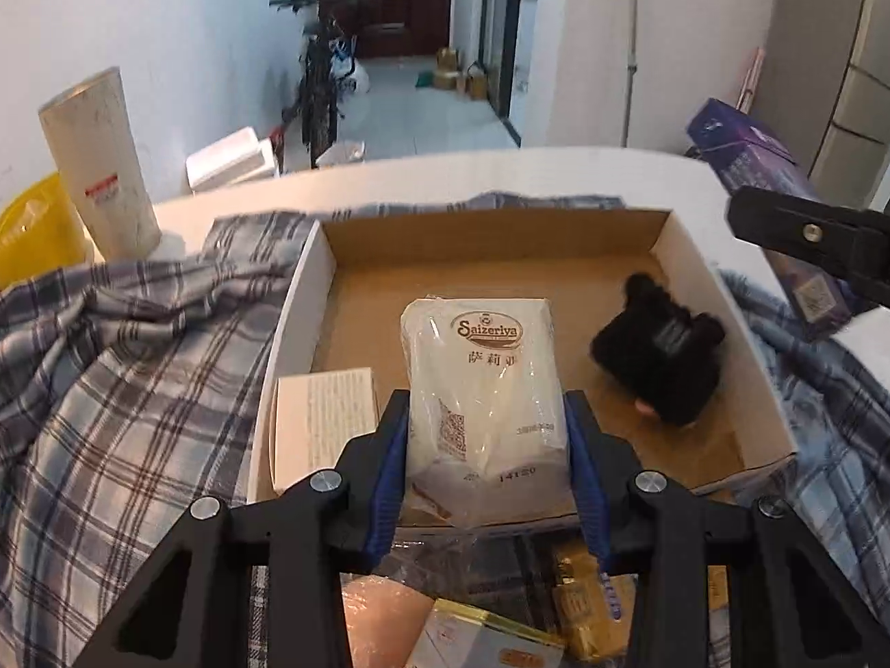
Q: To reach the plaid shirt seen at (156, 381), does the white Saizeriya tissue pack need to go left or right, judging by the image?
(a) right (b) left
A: (b) left
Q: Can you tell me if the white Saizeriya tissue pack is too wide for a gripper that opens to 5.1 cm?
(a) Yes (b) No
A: (b) No
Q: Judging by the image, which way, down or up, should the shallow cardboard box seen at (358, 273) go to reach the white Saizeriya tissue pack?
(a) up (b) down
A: (b) down
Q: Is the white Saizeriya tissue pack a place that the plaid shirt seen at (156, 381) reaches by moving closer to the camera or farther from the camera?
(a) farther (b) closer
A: (b) closer
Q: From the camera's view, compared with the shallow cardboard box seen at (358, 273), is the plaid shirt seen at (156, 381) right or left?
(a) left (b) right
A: (a) left
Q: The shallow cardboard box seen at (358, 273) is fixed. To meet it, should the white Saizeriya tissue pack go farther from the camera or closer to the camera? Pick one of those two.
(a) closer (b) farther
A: (b) farther
